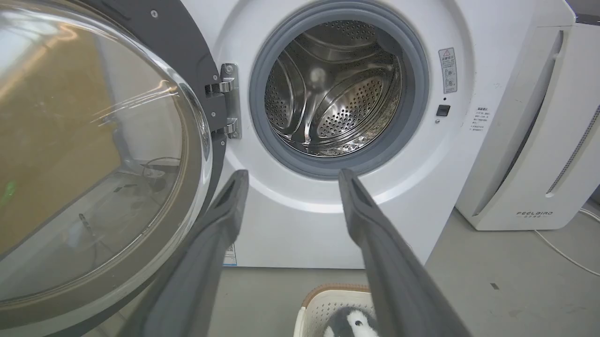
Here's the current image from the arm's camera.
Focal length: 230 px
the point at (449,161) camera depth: 46.9 centimetres
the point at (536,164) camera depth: 65.0 centimetres
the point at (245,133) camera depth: 46.0 centimetres
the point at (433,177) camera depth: 48.8 centimetres
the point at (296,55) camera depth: 73.9 centimetres
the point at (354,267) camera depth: 62.9 centimetres
